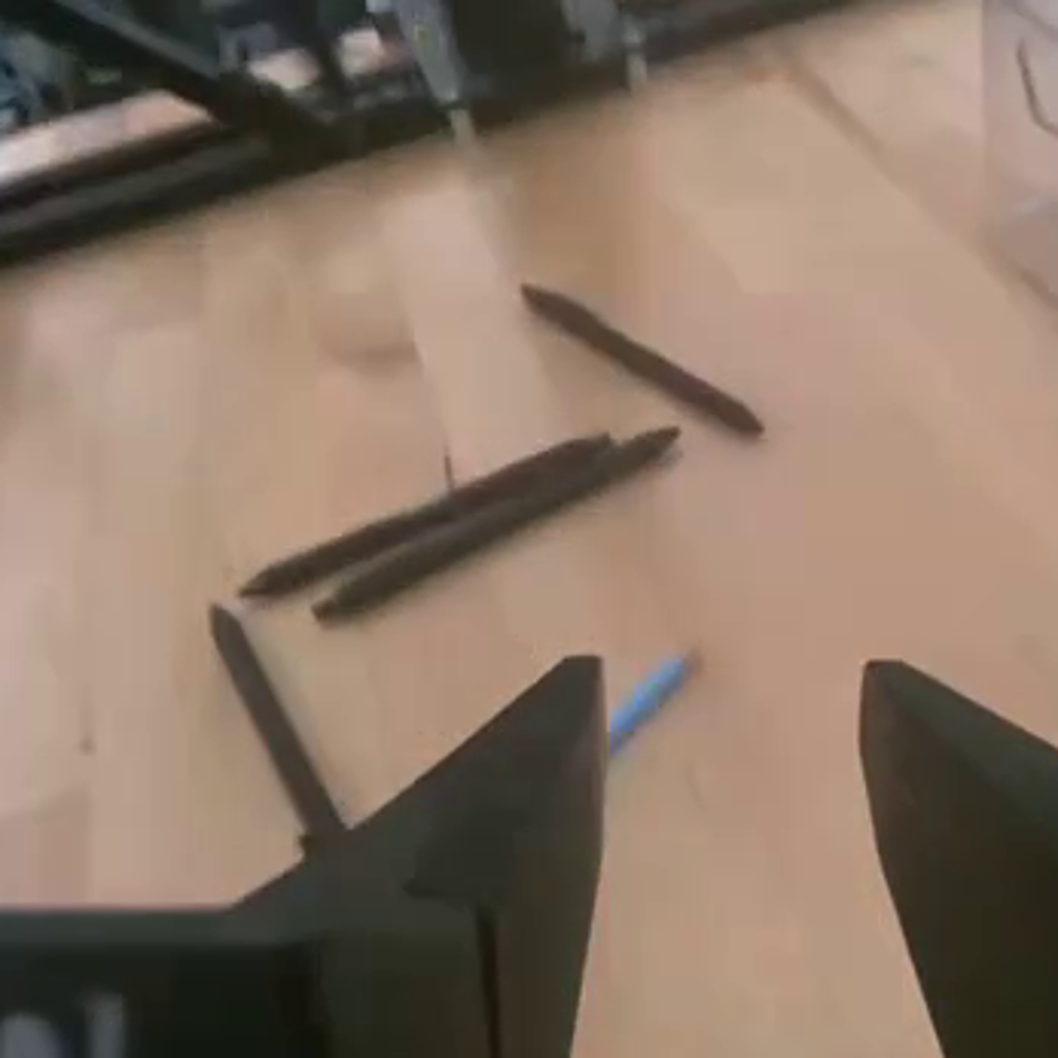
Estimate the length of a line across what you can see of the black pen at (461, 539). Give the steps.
Physical size ≈ 14.7 cm
Endpoints: (315, 614), (676, 429)
Apparent size = sqrt((676 - 315)^2 + (614 - 429)^2) = 406 px
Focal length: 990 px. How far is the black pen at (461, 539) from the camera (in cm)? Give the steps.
Distance = focal length * physical size / apparent size = 990 * 14.7 / 406 = 35.8 cm
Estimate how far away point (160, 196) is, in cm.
56.5
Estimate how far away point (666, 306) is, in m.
0.436
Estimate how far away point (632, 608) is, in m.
0.329
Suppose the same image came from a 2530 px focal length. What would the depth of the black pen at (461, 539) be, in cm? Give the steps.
Distance = focal length * physical size / apparent size = 2530 * 14.7 / 406 = 91.6 cm
